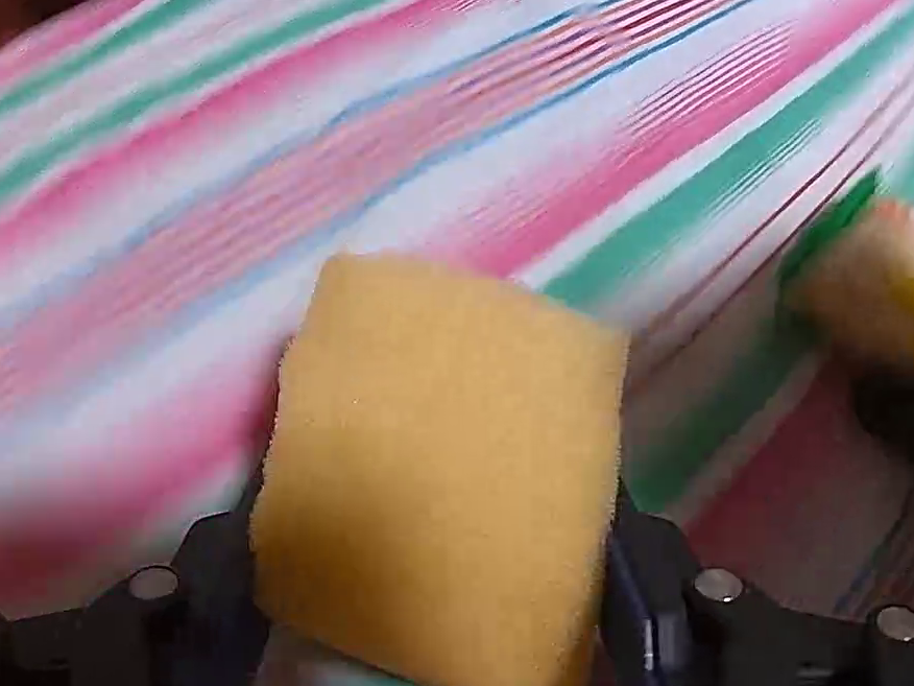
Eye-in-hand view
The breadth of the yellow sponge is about 0.05m.
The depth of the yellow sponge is 0.09m.
